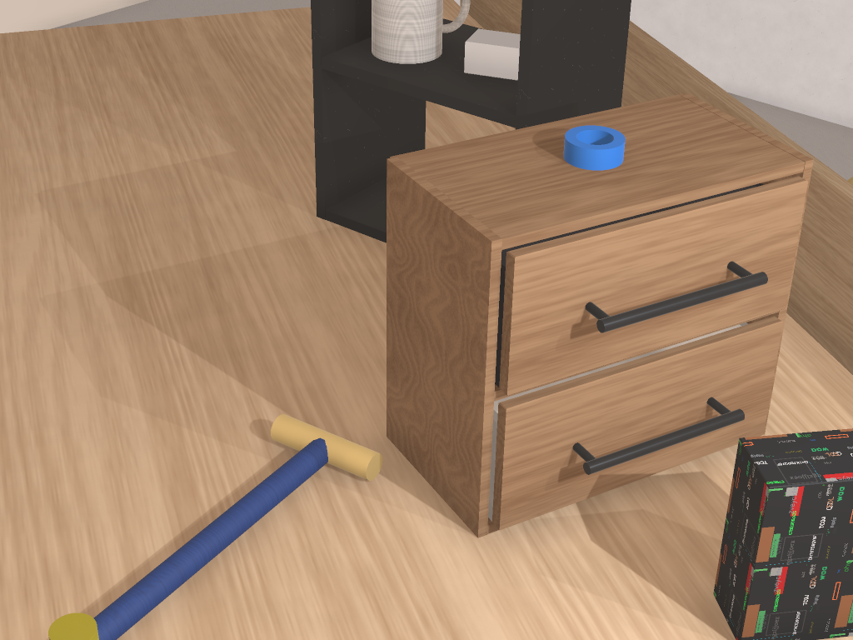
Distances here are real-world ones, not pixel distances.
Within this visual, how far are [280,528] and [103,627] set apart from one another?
192mm

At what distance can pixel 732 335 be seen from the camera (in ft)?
3.973

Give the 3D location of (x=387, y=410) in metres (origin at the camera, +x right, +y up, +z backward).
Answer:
(-0.037, -0.085, -1.287)

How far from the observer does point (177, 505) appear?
1.212 metres

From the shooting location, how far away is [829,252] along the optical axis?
4.819ft

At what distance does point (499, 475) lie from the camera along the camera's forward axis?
1146 millimetres

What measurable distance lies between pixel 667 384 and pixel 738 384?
8.9 centimetres

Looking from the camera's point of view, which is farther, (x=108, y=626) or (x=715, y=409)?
(x=715, y=409)

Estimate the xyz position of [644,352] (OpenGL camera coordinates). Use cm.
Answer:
(18.5, -2.7, -115.8)

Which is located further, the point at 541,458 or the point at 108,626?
the point at 541,458

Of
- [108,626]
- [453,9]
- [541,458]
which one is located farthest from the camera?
[453,9]

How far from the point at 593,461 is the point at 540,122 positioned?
45.8 cm

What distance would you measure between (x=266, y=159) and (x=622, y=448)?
0.821m

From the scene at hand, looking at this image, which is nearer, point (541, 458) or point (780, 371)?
point (541, 458)

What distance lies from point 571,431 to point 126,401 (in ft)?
1.516

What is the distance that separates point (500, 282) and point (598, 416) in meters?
0.175

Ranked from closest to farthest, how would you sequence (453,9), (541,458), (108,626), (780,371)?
(108,626), (541,458), (780,371), (453,9)

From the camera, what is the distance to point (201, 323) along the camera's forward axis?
1.478m

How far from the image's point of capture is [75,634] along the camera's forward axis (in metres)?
0.854

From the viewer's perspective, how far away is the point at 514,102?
147.5 cm

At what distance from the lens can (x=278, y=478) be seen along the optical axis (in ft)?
3.958

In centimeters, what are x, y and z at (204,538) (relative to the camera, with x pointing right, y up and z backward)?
(-18.5, -18.2, -113.5)

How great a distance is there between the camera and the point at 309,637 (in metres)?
1.075
